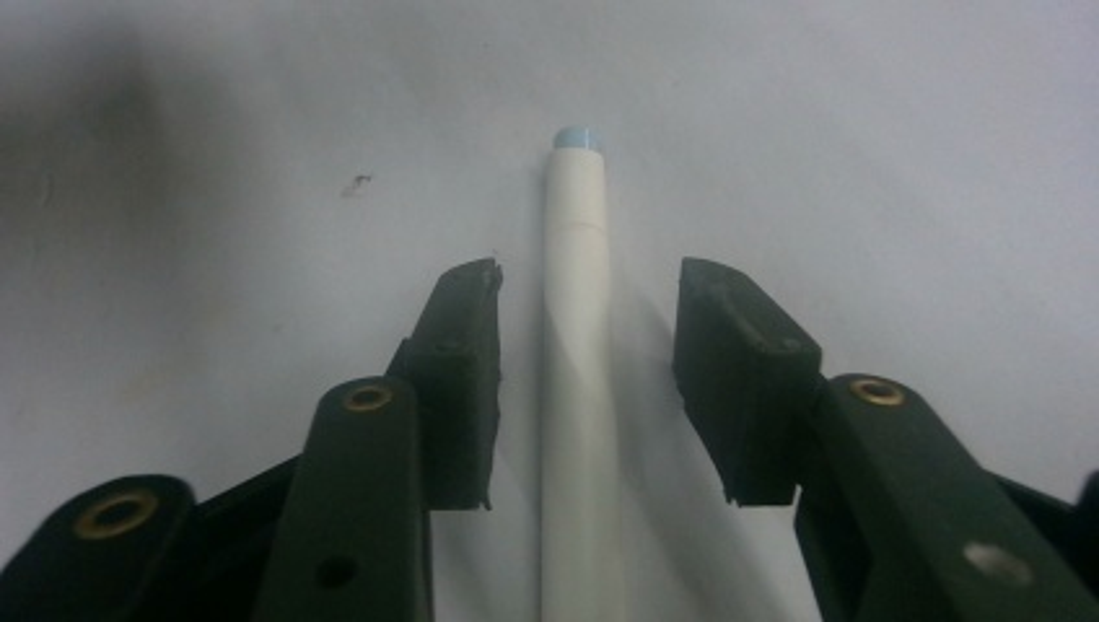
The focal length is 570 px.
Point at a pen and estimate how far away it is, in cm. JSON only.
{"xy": [576, 338], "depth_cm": 10.1}
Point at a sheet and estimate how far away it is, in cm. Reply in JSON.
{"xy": [843, 156], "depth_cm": 13.7}
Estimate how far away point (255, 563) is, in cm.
6.1
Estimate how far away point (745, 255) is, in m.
0.123
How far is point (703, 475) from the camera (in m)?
0.100
